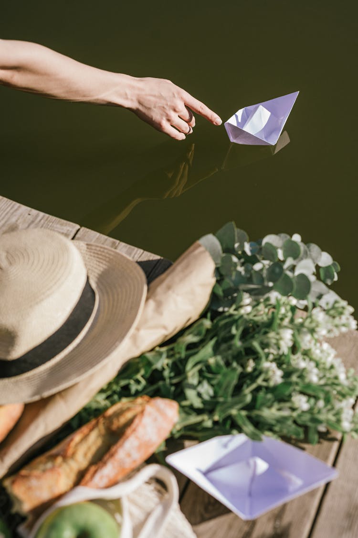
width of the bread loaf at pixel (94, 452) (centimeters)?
~8.5 centimeters
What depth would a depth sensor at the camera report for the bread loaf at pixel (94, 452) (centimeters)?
~117.6 centimeters
